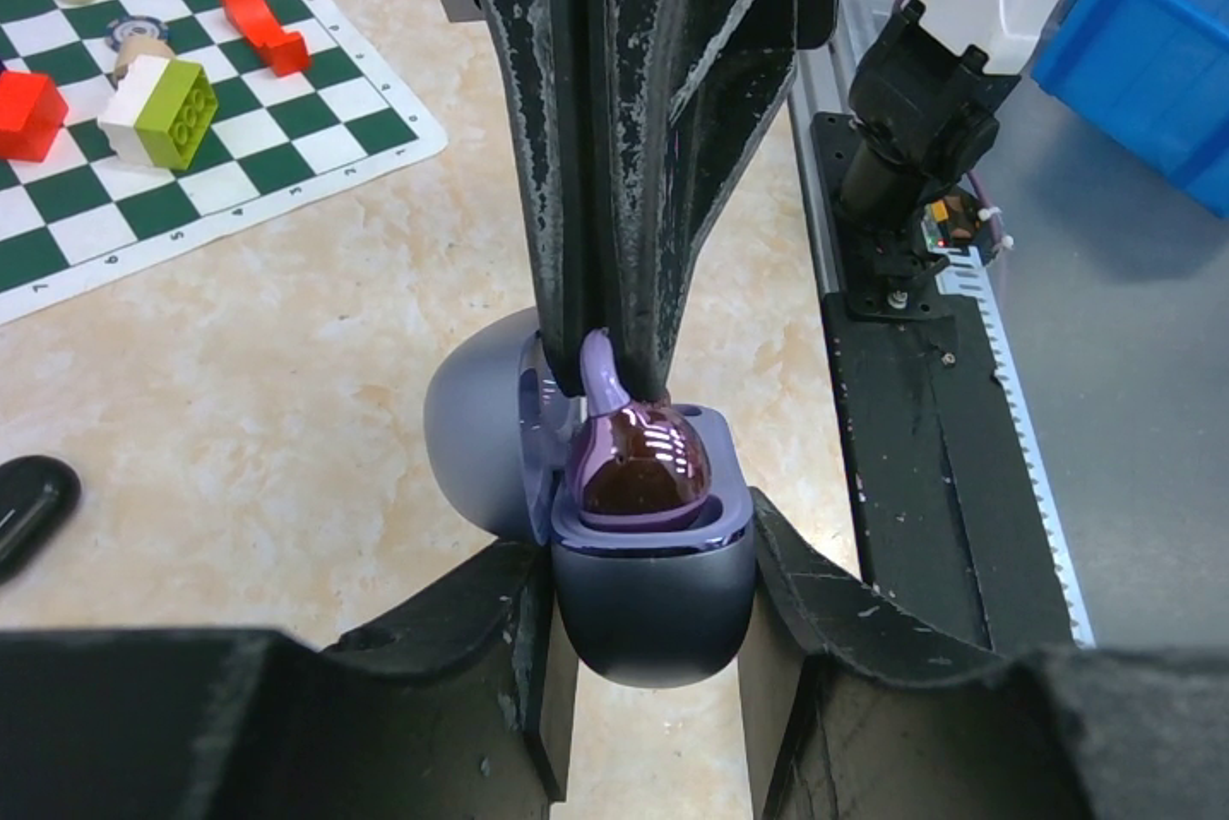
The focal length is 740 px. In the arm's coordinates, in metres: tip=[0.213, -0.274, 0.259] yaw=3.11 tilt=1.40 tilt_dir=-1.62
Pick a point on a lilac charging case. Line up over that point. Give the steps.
Lilac charging case: at (656, 588)
Spot straight below the gripper: (655, 505)
Offset right in the picture ≈ -0.006 m
Offset up in the picture ≈ -0.033 m
Picture right, in the arm's axes = (cos(yaw), sin(yaw)) = (cos(3.11), sin(3.11)) = (-1.000, 0.032)
Picture up, in the arm's axes = (-sin(yaw), cos(yaw)) = (-0.032, -1.000)
Move = offset right × picture right + offset up × picture up = -0.006 × (-1.000, 0.032) + (-0.033) × (-0.032, -1.000) = (0.007, 0.033) m
New position = tip + move = (0.213, -0.274) + (0.007, 0.033) = (0.220, -0.241) m
Distance to move = √(0.007² + 0.033²) = 0.034 m
Lined up already (within 0.02 m)? 0.034 ≥ 0.02, so no
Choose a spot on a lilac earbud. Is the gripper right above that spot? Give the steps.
Lilac earbud: at (635, 473)
Spot straight below the gripper: (655, 505)
Offset right in the picture ≈ -0.008 m
Offset up in the picture ≈ -0.018 m, after correcting for the viewing angle (in raw pixels, the point is above the landing spot)
Picture right, in the arm's axes = (cos(yaw), sin(yaw)) = (cos(3.11), sin(3.11)) = (-1.000, 0.032)
Picture up, in the arm's axes = (-sin(yaw), cos(yaw)) = (-0.032, -1.000)
Move = offset right × picture right + offset up × picture up = -0.008 × (-1.000, 0.032) + (-0.018) × (-0.032, -1.000) = (0.009, 0.018) m
New position = tip + move = (0.213, -0.274) + (0.009, 0.018) = (0.222, -0.256) m
Distance to move = √(0.009² + 0.018²) = 0.02012 m
Lined up (within 0.02 m)? 0.02012 ≥ 0.02, so no
